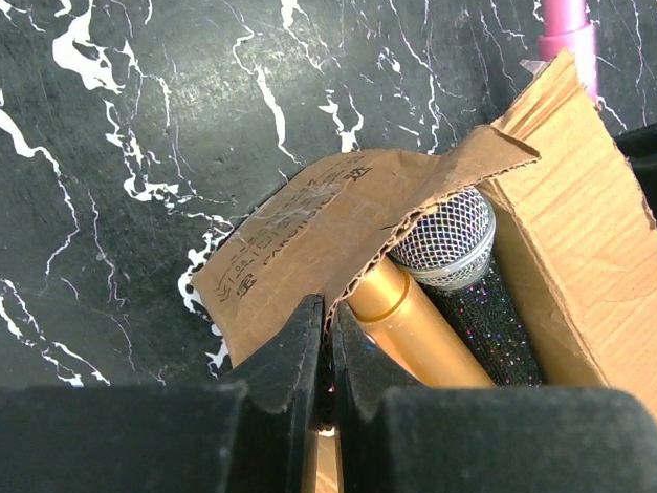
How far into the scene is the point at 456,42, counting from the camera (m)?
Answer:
0.328
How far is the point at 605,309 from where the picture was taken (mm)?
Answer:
242
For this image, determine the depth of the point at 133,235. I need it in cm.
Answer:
28.0
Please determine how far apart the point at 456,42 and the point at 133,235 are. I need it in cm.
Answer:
26.0
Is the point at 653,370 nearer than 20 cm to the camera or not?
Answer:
Nope.
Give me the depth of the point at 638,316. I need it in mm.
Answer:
252
